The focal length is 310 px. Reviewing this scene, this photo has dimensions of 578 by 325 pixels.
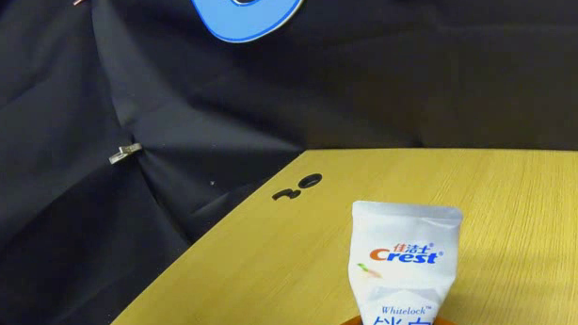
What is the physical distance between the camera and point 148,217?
90.4cm

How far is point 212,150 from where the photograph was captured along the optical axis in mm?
875

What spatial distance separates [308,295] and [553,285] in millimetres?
274

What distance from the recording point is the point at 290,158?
834 mm

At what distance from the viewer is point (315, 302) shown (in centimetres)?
31.5

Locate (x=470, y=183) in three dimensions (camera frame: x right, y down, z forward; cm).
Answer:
(26.2, 3.2, 38.3)

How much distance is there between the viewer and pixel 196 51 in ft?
2.307

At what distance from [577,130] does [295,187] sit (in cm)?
55.2

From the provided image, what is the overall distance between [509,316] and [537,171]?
269mm

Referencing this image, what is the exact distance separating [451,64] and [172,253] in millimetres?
967

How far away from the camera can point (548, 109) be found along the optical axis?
0.321 meters

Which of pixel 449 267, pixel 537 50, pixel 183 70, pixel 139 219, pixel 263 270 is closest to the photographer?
pixel 449 267

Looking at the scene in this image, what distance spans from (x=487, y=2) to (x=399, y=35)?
0.145 meters

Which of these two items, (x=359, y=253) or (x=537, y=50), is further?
(x=537, y=50)

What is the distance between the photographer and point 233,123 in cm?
83.1

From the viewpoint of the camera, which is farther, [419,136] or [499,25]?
[419,136]

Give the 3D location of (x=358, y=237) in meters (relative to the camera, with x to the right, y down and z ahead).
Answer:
(0.030, 0.038, 0.127)

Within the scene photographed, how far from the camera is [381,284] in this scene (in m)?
0.113

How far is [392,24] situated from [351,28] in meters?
0.069

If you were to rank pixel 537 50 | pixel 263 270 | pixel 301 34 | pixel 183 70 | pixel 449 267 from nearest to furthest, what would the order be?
pixel 449 267 → pixel 537 50 → pixel 263 270 → pixel 301 34 → pixel 183 70

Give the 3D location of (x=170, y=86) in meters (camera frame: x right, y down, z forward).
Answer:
(-0.377, -0.261, 0.857)

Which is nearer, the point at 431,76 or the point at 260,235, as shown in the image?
the point at 431,76

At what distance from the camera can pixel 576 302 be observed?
0.464ft
